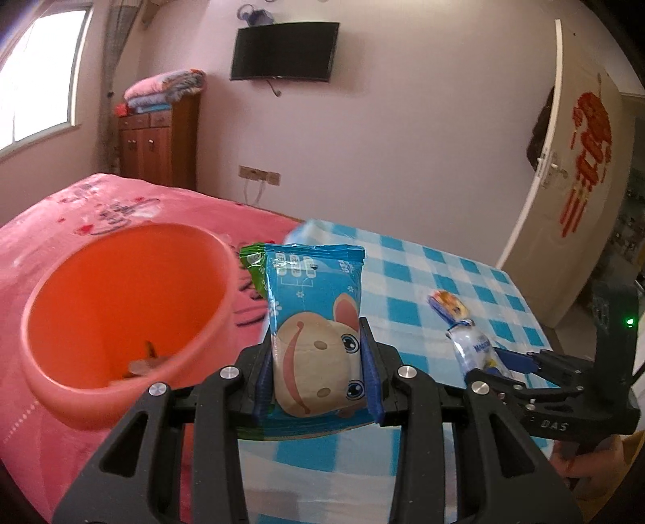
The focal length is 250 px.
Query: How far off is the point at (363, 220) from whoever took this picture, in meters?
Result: 1.627m
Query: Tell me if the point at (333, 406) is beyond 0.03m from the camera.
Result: Yes
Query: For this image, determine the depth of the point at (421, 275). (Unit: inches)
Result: 18.4in
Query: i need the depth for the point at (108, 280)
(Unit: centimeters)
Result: 20.4cm
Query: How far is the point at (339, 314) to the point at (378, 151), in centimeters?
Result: 148.3cm
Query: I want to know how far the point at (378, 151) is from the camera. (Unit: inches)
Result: 53.7in
